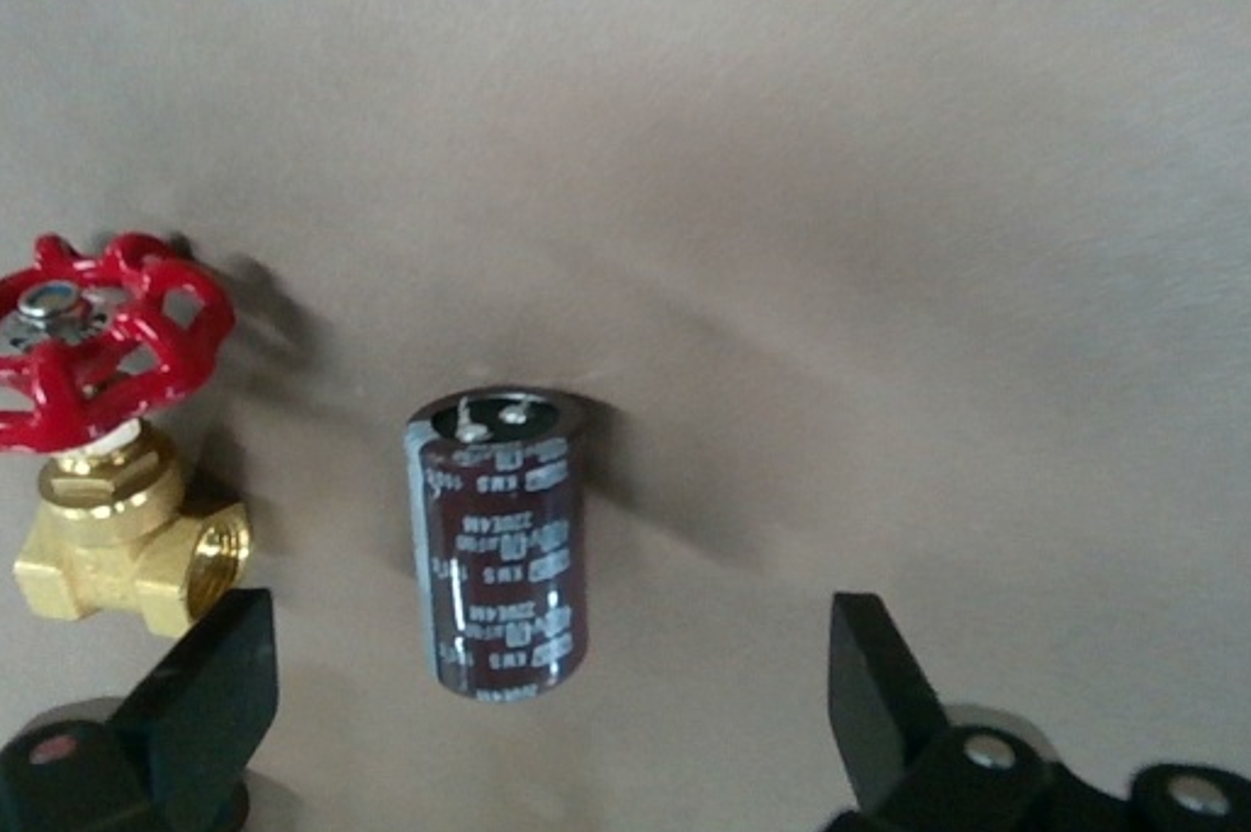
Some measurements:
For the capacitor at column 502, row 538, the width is 2.8 cm.
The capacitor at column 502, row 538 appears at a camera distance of 15.1 cm.
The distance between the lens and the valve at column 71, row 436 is 13.7 cm.
